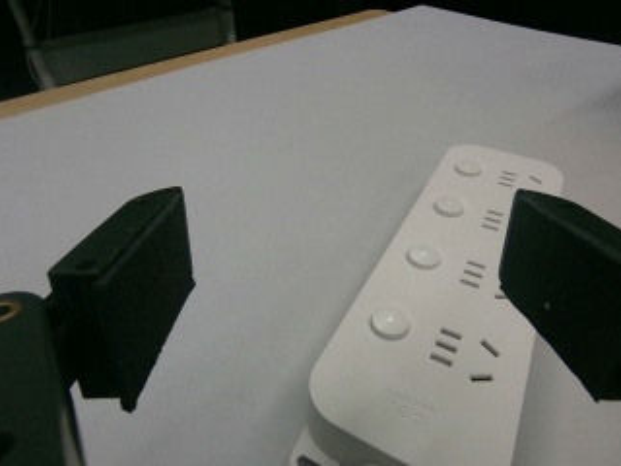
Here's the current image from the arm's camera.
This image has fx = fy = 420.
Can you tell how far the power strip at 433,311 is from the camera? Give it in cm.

16.8cm

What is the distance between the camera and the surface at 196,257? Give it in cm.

23.9cm

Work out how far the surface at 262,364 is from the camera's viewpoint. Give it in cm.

18.6cm

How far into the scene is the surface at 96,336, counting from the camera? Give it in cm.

7.0cm

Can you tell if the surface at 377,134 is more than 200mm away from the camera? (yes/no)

yes

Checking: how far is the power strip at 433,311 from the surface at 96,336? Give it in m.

0.131m

